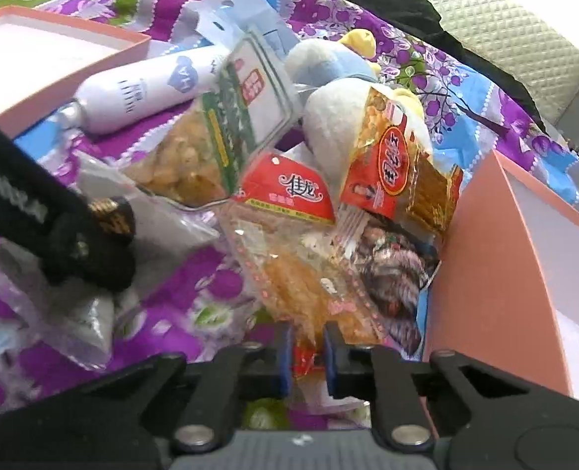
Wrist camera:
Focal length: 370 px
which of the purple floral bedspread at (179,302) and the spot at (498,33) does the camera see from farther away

The spot at (498,33)

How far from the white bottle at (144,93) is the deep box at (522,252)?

33.1 centimetres

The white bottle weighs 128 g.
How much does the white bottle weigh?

128 g

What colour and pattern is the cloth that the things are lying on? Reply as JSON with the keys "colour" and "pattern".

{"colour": "mainly purple and white", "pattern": "floral"}

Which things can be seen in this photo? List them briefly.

Snack packets, a white bottle, a plush toy, pinkish-orange boxes, a patterned cloth, black gripper parts

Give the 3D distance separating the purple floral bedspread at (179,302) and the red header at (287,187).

9.1 centimetres

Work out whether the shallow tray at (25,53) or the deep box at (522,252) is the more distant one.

The shallow tray

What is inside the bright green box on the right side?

The box on the right is pinkish-orange, not bright green, and its contents can't be made out.

